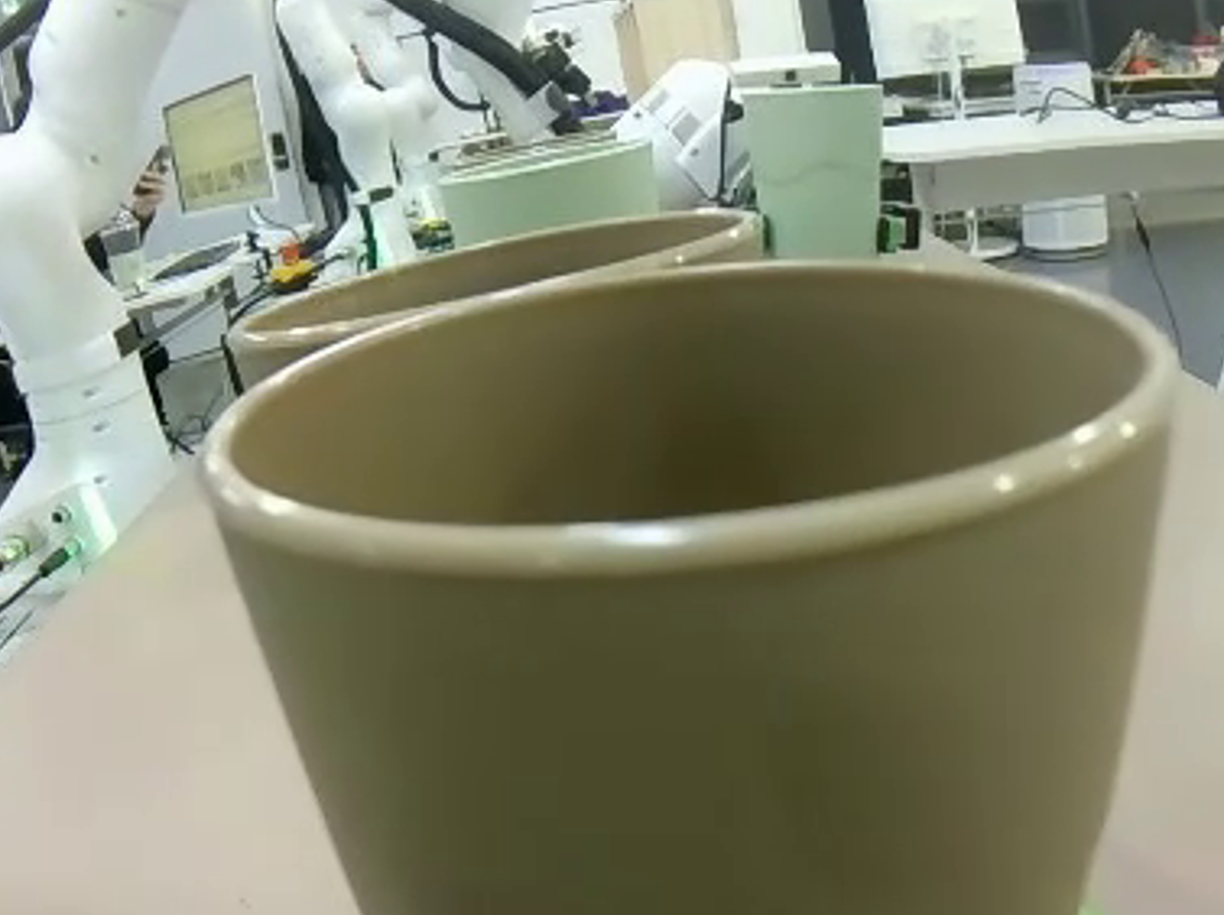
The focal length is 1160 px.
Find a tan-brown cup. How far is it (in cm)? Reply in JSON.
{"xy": [696, 605], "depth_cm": 6.1}
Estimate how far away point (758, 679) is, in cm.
6.3
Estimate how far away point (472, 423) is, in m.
0.121
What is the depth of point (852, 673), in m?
0.064
